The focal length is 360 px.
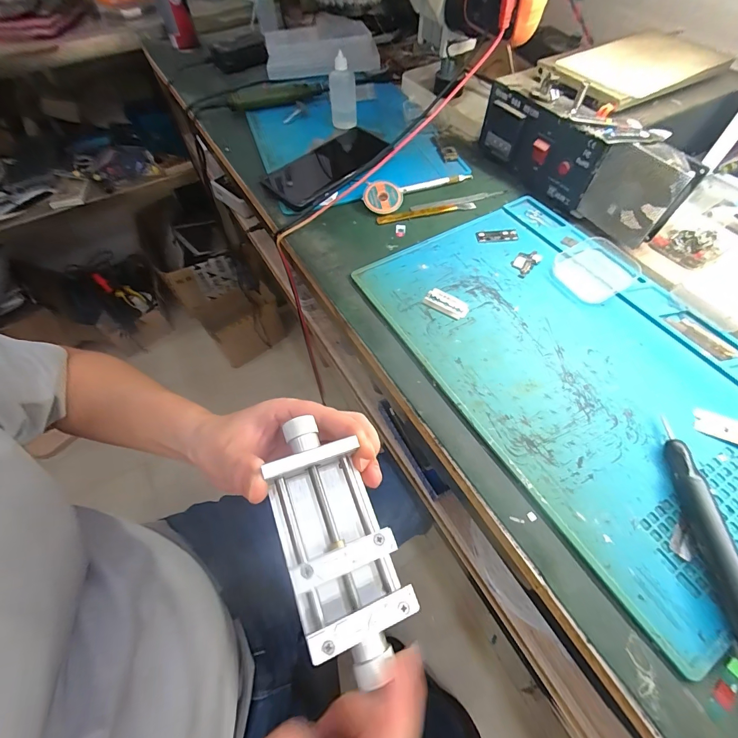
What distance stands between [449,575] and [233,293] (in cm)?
107.5

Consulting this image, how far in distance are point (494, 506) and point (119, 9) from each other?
1.08 m

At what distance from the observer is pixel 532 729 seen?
2.475ft

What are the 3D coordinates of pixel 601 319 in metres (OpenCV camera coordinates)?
(0.218, -0.046, 0.341)

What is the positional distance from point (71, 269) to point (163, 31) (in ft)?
3.08

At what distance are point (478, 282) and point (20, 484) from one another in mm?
411

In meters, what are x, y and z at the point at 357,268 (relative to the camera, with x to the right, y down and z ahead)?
(-0.012, -0.106, 0.384)

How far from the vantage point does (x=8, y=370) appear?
0.29 meters

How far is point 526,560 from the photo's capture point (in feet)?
0.79

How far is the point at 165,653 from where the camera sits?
11.26 inches

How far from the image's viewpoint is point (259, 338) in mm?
1077

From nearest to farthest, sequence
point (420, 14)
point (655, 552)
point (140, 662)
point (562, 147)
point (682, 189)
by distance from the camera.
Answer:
point (655, 552), point (140, 662), point (682, 189), point (562, 147), point (420, 14)

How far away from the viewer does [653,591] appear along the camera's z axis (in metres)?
0.22

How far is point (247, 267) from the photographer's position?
1.23 m

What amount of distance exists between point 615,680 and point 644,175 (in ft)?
1.33

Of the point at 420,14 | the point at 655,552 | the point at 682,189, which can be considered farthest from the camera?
the point at 420,14

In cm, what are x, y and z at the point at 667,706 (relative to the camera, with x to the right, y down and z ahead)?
(16.1, 18.2, 19.7)

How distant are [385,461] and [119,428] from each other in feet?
1.06

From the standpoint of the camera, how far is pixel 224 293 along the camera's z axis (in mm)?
1264

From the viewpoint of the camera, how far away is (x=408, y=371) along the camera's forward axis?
0.32m

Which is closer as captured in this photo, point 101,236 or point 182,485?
point 182,485

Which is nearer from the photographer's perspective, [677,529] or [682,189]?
[677,529]
